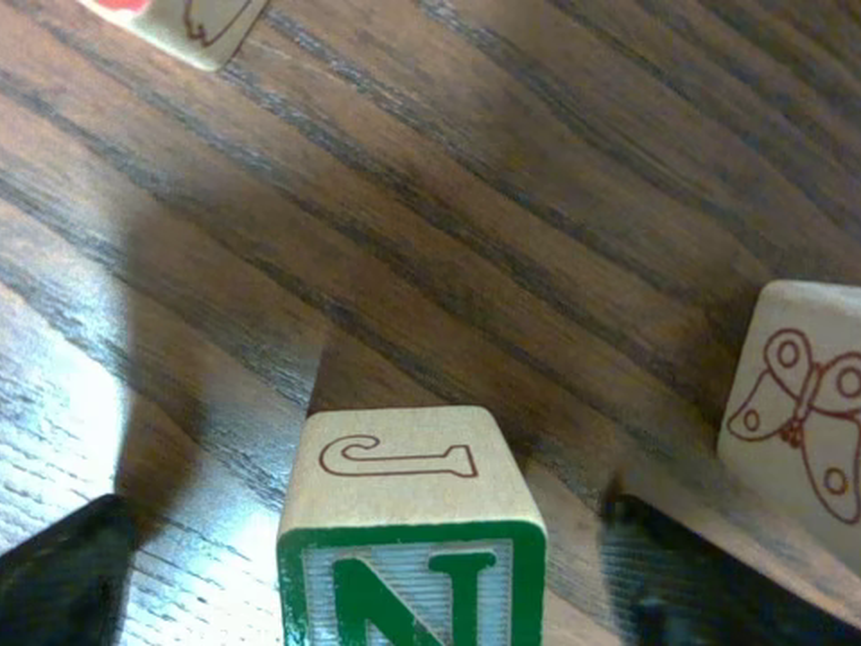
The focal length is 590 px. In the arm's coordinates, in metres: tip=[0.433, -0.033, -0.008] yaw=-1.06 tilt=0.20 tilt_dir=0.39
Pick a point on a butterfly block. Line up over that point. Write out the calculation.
Butterfly block: at (826, 433)
Spot straight below the gripper: (356, 524)
Error right in the picture ≈ 0.058 m
Error up in the picture ≈ 0.026 m
Picture right, in the arm's axes = (cos(yaw), sin(yaw)) = (cos(-1.06), sin(-1.06)) = (0.489, -0.872)
Picture up, in the arm's axes = (-sin(yaw), cos(yaw)) = (0.872, 0.489)
Move = error right · picture right + error up · picture up = 0.058 · (0.489, -0.872) + 0.026 · (0.872, 0.489) = (0.051, -0.038) m
Goal = tip + move = (0.433, -0.033) + (0.051, -0.038) = (0.484, -0.071) m
Length of the move = √(0.051² + (-0.038)²) = 0.064 m
Lined up before the move (within 0.02 m)? 0.064 ≥ 0.02, so no
